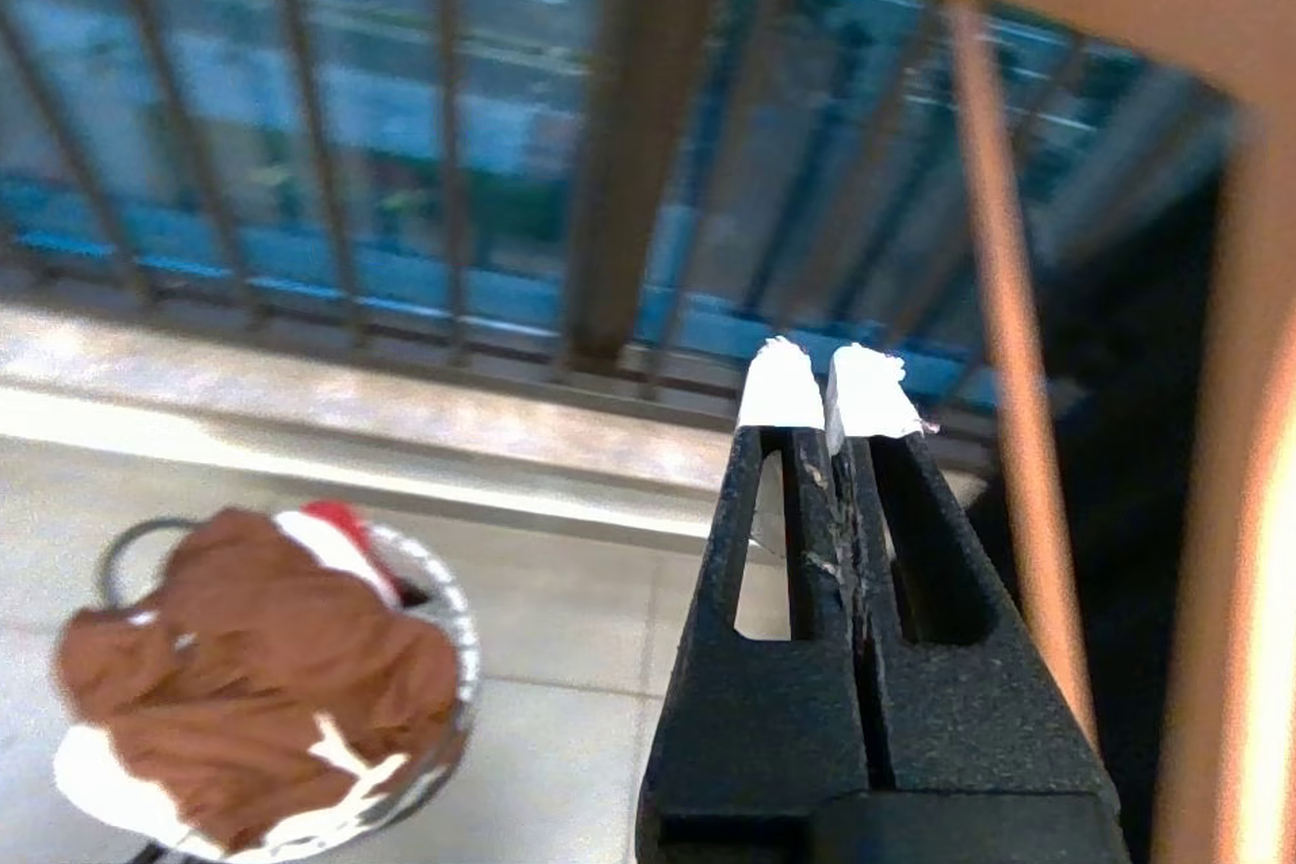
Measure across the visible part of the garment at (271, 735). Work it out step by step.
Physical size ≈ 29.8 cm
Edge pixels: (161, 581), (336, 825)
Size in pixels = √((336 − 161)² + (825 − 581)²) = 300 px
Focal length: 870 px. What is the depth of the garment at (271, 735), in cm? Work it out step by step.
Distance from the camera = focal length × physical size / size in pixels = 870 × 29.8 / 300 = 86.4 cm
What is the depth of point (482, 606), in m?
1.32
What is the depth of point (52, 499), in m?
1.28
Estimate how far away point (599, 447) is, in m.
1.21
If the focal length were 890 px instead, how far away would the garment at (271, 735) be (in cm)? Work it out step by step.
Distance from the camera = focal length × physical size / size in pixels = 890 × 29.8 / 300 = 88.4 cm
